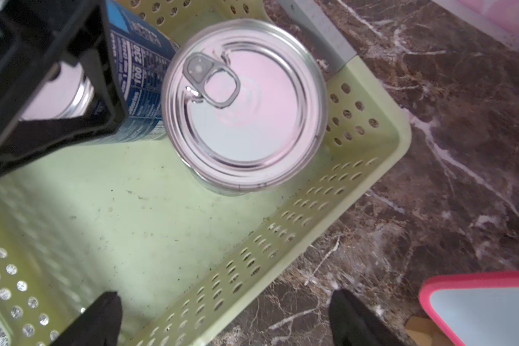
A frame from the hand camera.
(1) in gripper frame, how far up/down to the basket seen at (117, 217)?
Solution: down: 5.7cm
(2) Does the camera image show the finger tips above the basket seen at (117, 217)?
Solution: no
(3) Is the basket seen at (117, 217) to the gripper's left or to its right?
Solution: left
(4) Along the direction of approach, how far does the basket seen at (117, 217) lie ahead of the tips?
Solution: roughly 12.1cm
